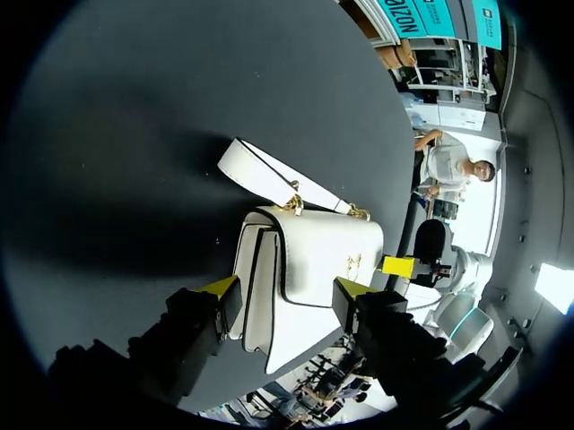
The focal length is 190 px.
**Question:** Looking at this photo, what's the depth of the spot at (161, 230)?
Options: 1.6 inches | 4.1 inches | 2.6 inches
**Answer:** 4.1 inches

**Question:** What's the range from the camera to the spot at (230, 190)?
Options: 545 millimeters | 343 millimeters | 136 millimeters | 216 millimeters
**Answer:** 136 millimeters

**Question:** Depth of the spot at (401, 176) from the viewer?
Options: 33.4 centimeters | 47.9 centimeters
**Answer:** 47.9 centimeters

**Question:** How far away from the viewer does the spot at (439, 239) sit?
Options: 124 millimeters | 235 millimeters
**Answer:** 235 millimeters

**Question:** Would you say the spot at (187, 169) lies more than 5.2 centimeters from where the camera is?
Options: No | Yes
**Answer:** Yes

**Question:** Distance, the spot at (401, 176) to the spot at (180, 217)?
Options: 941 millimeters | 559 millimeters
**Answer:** 559 millimeters

